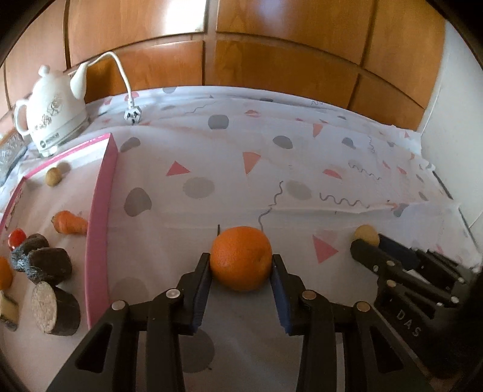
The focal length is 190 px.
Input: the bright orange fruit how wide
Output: 3.7 centimetres wide.
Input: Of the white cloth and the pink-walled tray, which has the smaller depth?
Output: The pink-walled tray, by the look of it.
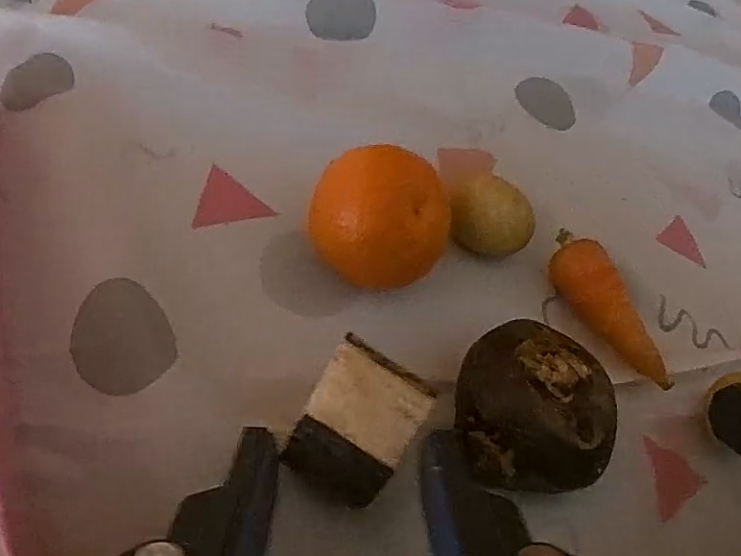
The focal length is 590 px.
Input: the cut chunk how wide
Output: 2.2 centimetres wide.
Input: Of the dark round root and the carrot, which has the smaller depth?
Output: The dark round root, by the look of it.
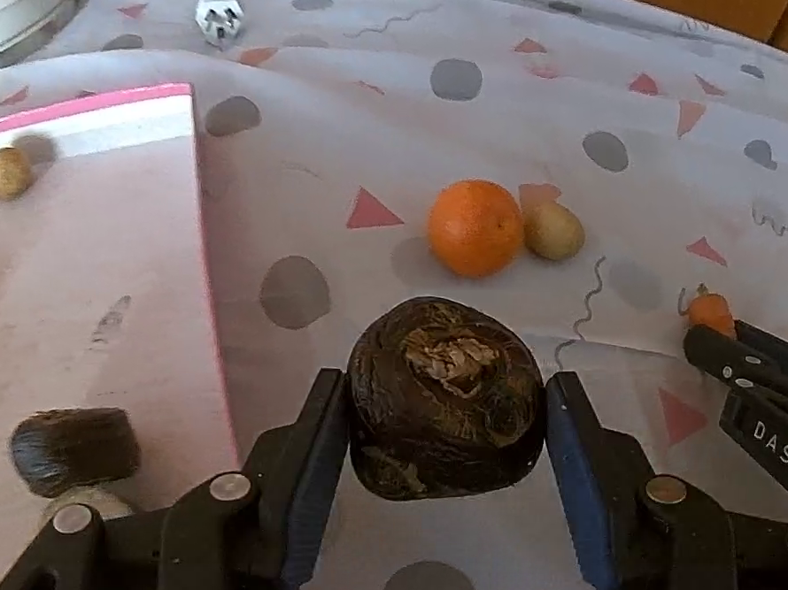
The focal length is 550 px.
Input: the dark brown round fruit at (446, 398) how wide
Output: 4.0 centimetres wide.
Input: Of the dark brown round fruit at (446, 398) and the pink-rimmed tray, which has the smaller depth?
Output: The dark brown round fruit, by the look of it.
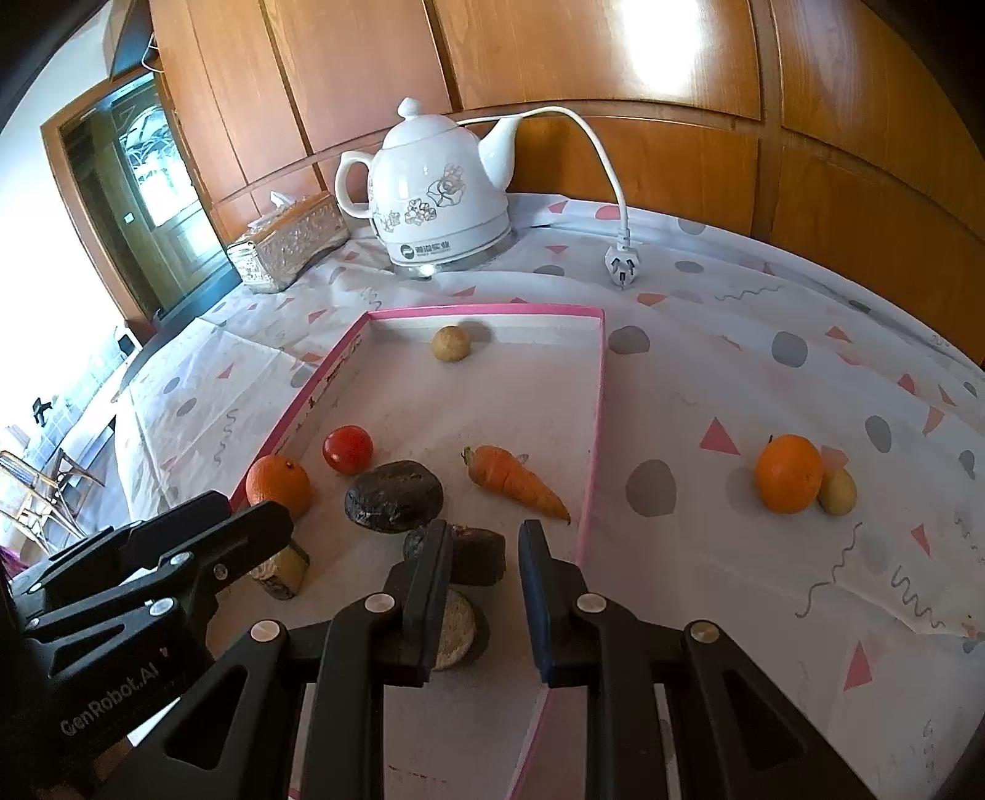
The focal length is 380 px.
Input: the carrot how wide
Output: 1.8 centimetres wide.
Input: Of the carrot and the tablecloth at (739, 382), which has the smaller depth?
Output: The carrot, by the look of it.
